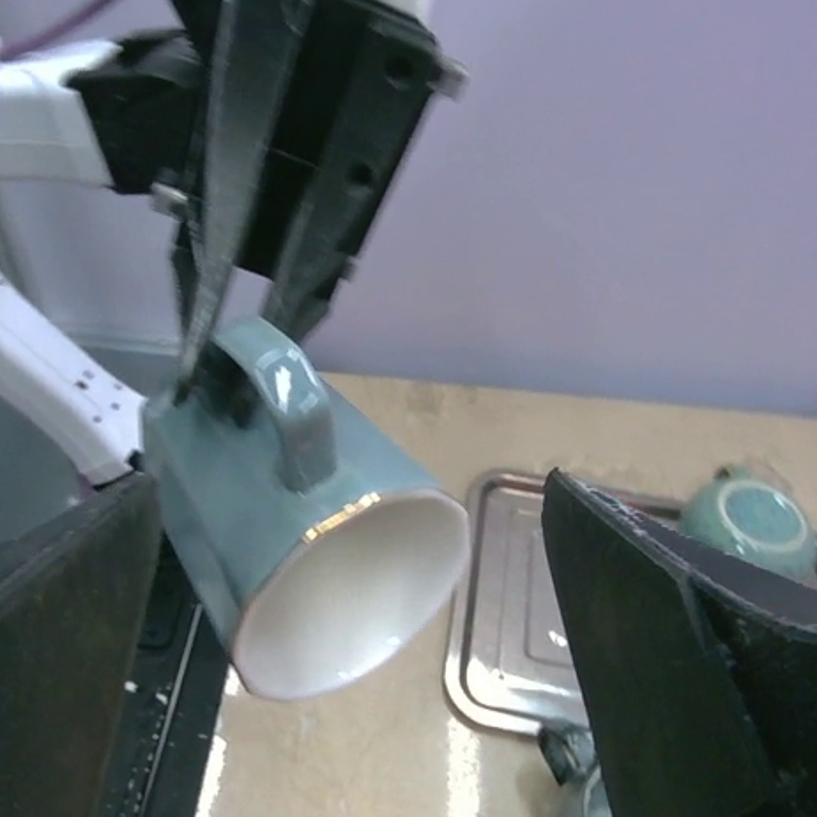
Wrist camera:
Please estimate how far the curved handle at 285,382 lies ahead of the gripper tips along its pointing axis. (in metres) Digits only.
0.031

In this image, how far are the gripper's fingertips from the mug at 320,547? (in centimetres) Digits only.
3.9

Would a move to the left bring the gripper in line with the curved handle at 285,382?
yes

